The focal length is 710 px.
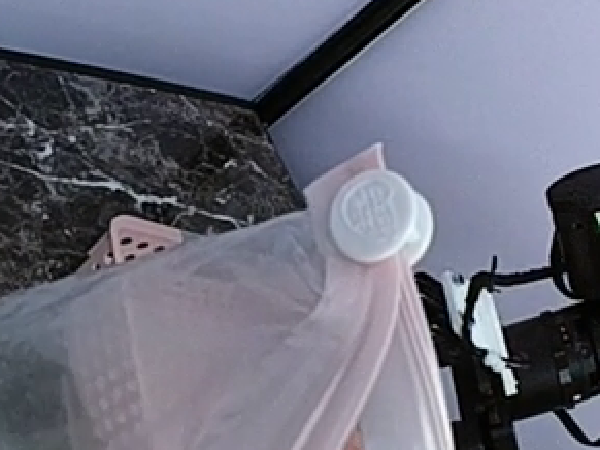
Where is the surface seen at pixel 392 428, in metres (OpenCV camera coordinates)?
(0.017, 0.034, 0.118)

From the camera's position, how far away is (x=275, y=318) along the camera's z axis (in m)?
0.122

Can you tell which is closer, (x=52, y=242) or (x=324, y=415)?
(x=324, y=415)

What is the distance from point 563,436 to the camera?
29.54 inches

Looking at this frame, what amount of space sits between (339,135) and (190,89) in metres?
0.217

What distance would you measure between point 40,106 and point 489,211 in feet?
1.679

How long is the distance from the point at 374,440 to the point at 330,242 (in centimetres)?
3.5

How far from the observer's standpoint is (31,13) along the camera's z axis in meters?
0.589

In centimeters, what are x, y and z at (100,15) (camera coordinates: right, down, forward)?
(-18.8, -20.4, 64.4)

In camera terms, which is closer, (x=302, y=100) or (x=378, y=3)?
(x=378, y=3)

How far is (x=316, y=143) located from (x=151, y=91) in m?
0.280

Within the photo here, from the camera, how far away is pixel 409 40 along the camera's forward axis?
0.872 metres

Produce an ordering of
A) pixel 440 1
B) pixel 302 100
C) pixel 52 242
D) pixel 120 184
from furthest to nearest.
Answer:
1. pixel 302 100
2. pixel 440 1
3. pixel 120 184
4. pixel 52 242

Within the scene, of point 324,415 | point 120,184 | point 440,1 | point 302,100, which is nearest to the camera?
point 324,415

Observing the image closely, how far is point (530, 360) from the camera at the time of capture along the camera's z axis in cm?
38.4

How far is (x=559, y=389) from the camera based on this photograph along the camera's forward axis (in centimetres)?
38.0

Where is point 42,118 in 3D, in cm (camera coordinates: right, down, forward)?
(-21.9, -9.3, 57.4)

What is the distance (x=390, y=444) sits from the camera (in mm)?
119

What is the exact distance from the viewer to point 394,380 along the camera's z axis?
11.7 cm

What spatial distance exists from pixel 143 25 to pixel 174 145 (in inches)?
5.04

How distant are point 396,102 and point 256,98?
0.619ft

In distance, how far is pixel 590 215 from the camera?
1.184 feet

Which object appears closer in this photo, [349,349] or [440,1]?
[349,349]
